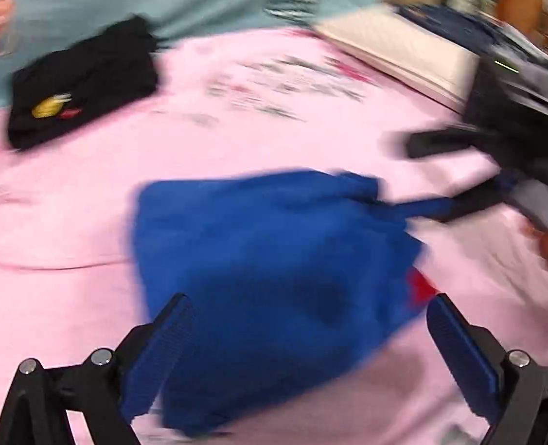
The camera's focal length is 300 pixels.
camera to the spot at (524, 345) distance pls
roughly 185 millimetres
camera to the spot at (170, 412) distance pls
roughly 152 millimetres
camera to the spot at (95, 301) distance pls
roughly 218 millimetres
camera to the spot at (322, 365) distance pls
roughly 171 millimetres
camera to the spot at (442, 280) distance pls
roughly 238 millimetres
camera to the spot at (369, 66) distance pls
roughly 613 millimetres
